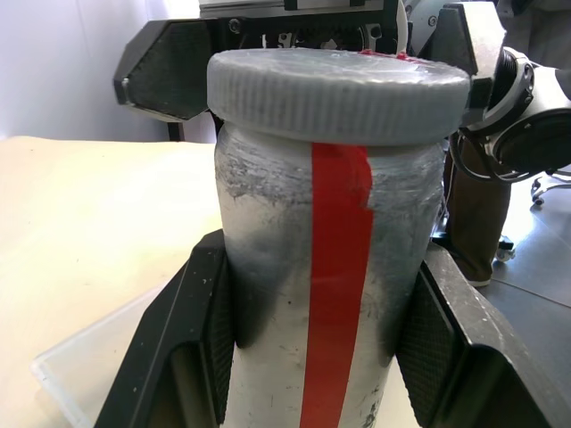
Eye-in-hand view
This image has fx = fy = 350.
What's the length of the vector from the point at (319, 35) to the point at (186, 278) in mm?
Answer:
A string stretched from the point at (319, 35) to the point at (186, 278) would measure 96 mm.
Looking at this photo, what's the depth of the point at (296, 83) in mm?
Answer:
The point at (296, 83) lies at roughly 53 mm from the camera.
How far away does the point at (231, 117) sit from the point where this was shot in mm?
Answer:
The range from the camera to the point at (231, 117) is 60 mm.
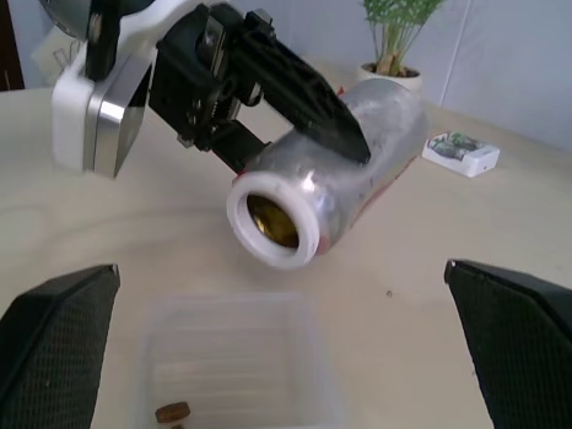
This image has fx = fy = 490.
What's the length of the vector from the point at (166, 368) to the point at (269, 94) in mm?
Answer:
A string stretched from the point at (166, 368) to the point at (269, 94) would measure 170 mm.
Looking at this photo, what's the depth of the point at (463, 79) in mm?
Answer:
The point at (463, 79) lies at roughly 794 mm from the camera.
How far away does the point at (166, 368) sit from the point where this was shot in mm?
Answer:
The range from the camera to the point at (166, 368) is 282 mm.
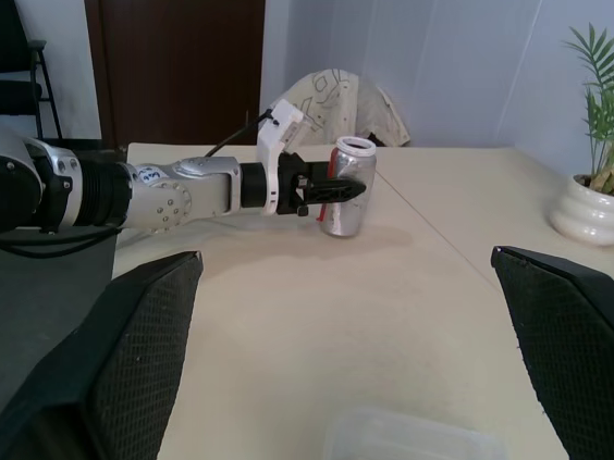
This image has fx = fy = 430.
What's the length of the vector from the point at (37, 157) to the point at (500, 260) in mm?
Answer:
A string stretched from the point at (37, 157) to the point at (500, 260) would measure 331 mm.
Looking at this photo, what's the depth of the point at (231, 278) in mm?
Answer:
The point at (231, 278) lies at roughly 424 mm from the camera.
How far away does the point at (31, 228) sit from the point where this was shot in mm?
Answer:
The range from the camera to the point at (31, 228) is 342 mm.
